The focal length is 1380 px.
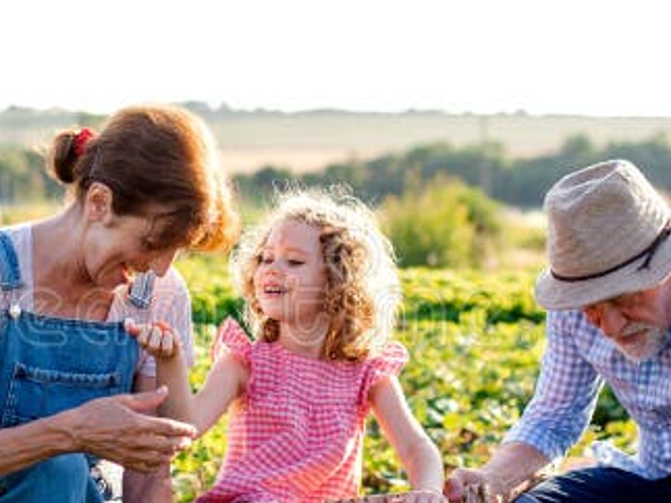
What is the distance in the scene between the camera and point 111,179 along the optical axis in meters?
2.85

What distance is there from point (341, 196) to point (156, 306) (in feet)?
2.93

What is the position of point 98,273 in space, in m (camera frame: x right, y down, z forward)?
(-0.51, 0.05, 2.94)

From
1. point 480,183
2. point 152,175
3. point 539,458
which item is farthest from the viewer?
point 480,183

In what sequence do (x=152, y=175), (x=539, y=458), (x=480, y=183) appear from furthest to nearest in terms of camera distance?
(x=480, y=183) > (x=539, y=458) > (x=152, y=175)

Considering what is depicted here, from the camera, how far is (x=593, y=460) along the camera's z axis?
3.98 metres

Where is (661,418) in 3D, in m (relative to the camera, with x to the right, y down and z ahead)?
(0.81, 0.42, 3.48)

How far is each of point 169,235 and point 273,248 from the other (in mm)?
765

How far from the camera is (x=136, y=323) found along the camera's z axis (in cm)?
305

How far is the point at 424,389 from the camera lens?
5909 mm

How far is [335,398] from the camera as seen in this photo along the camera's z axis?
366 cm

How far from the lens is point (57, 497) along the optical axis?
2.88 metres

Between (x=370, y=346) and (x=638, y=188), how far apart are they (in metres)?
0.90

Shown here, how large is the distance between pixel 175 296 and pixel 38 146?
49cm

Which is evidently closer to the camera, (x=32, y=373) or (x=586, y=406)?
(x=32, y=373)

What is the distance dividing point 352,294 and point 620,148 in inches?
959

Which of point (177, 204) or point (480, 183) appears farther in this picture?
point (480, 183)

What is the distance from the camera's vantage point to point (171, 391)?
3.09 metres

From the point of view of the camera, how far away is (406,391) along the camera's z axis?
578 cm

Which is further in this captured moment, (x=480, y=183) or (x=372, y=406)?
(x=480, y=183)

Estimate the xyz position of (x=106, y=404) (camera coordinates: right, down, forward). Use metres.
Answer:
(-0.46, 0.31, 2.73)

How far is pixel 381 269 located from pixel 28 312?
41.9 inches

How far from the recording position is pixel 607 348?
348 centimetres
